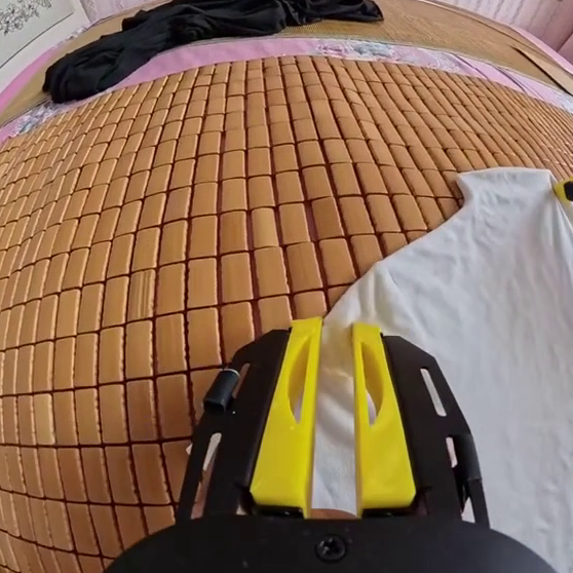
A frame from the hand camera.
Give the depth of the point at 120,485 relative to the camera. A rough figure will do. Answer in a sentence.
From where the picture was taken, the point at 120,485 is about 0.14 m away.

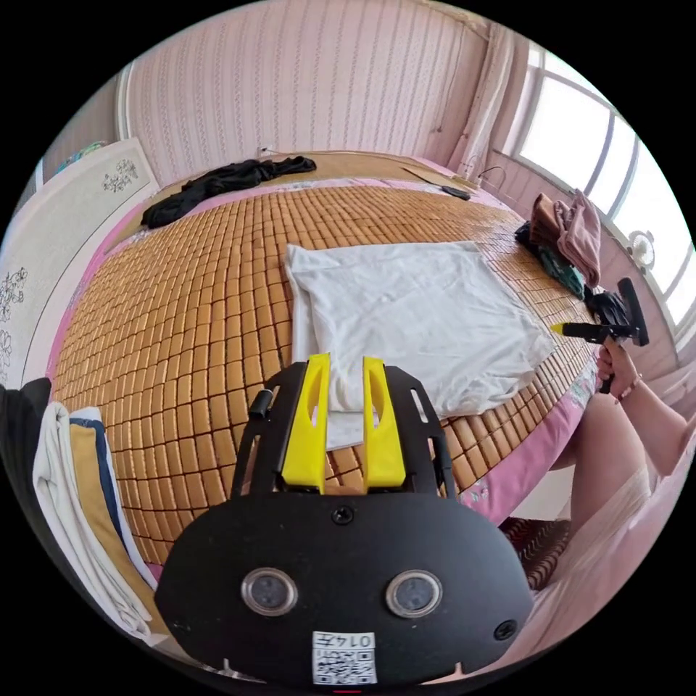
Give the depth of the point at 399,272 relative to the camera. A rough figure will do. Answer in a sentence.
From where the picture was taken, the point at 399,272 is about 0.33 m away.

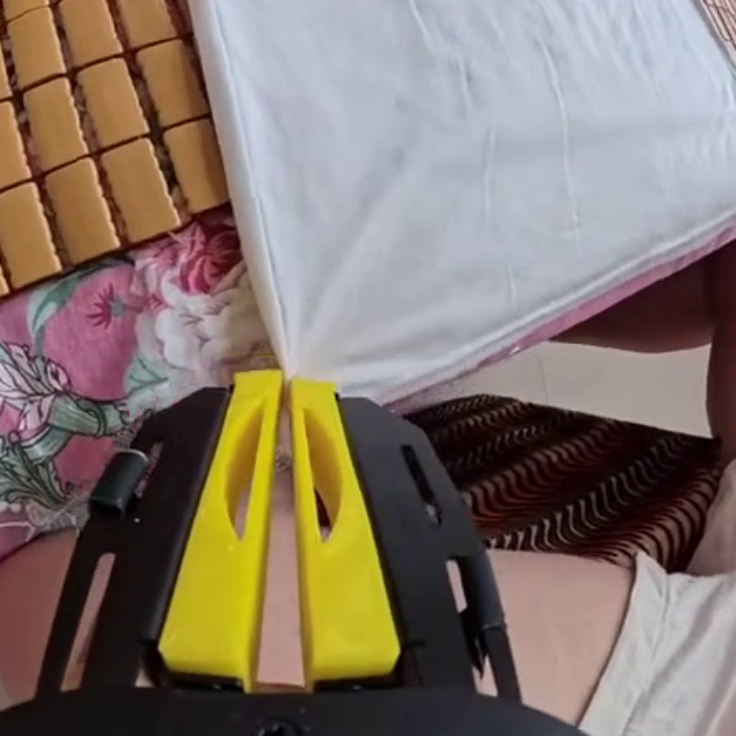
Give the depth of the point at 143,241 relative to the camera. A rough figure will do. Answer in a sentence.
From where the picture was taken, the point at 143,241 is about 0.15 m away.

